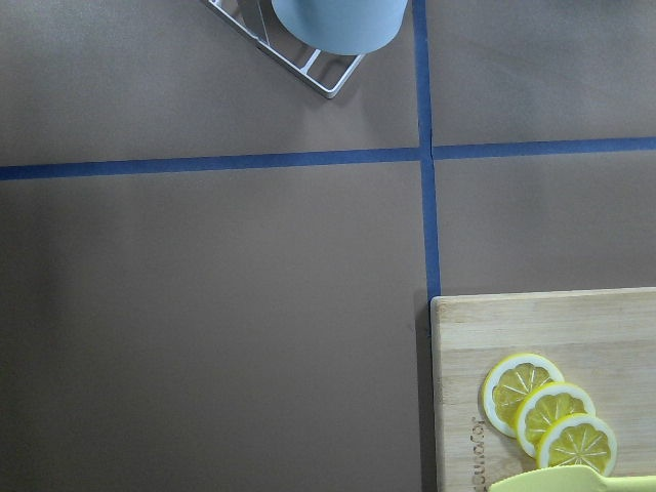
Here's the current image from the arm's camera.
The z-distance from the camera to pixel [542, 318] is 0.338 m.
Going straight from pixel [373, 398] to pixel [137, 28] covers 0.321 m.
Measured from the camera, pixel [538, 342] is 0.337 m away.
